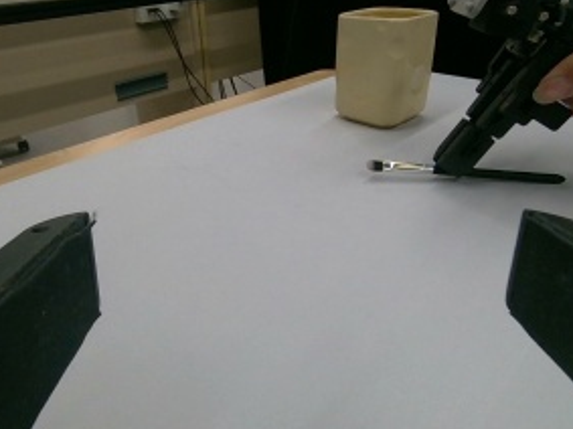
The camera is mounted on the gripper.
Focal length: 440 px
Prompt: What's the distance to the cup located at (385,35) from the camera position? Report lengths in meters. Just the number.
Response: 0.416

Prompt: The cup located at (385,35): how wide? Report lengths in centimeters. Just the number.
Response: 9.7

